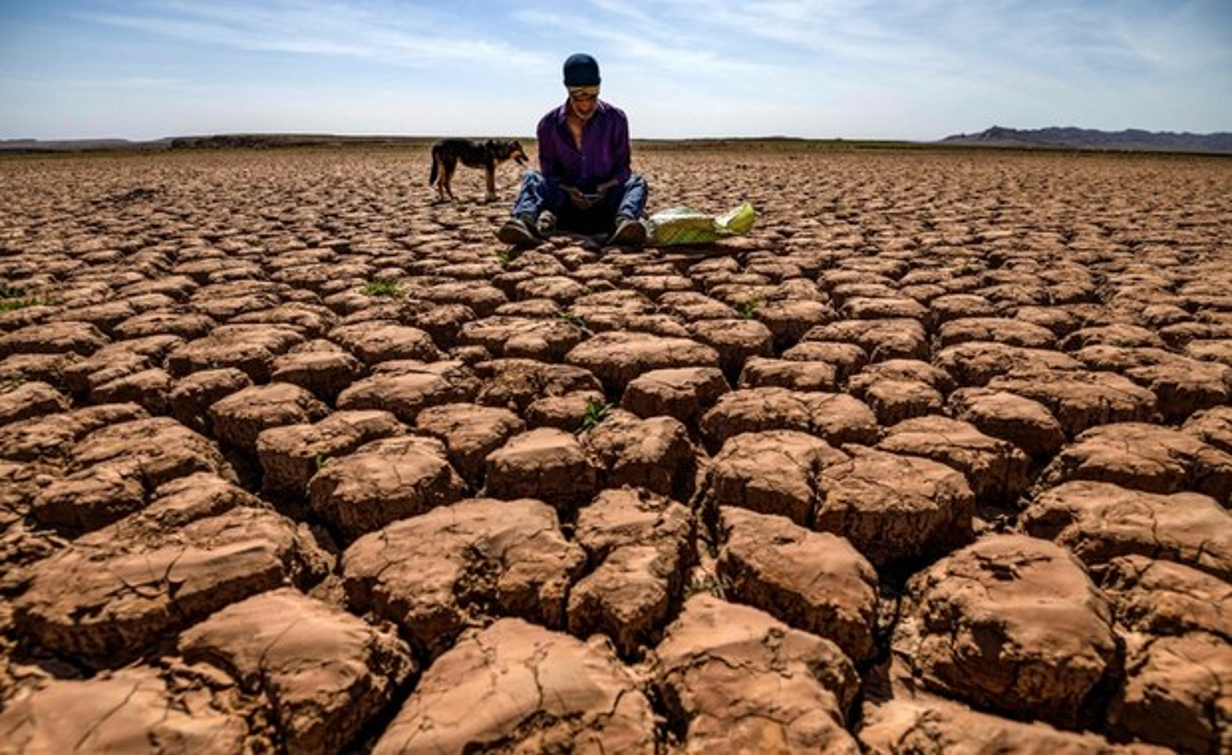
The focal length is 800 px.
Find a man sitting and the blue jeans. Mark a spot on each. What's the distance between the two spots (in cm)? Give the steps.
Man sitting: at (581, 169), depth ≈ 413.3 cm
Blue jeans: at (577, 217), depth ≈ 426.1 cm
Offset across the image ≈ 22.2 cm
Depth offset = 426.1 - 413.3 = 12.8 cm
Distance = √(offset across the image² + depth offset²) = √(22.2² + 12.8²) = 25.6 cm
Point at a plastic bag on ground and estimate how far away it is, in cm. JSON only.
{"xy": [698, 225], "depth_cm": 378.5}
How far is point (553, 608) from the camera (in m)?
1.61
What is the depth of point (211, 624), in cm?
155.1
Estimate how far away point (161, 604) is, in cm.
157.2
